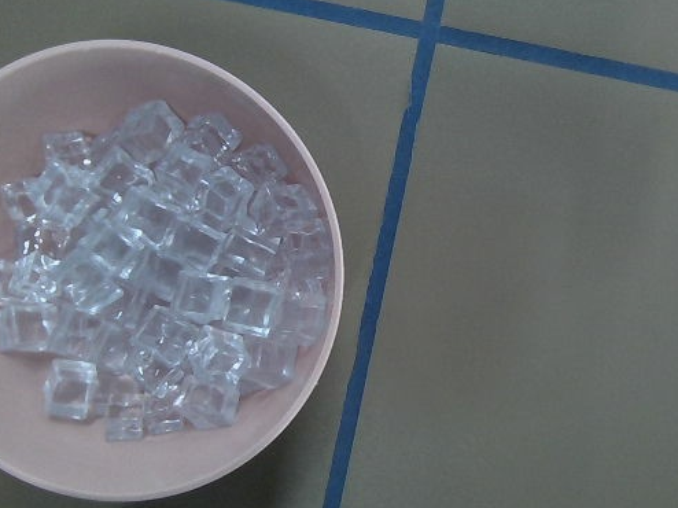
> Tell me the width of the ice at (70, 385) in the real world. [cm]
2.5 centimetres
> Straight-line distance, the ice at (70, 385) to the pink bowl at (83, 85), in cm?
14.9 centimetres
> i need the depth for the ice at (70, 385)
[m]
0.328 metres
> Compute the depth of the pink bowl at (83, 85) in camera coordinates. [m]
0.298 metres
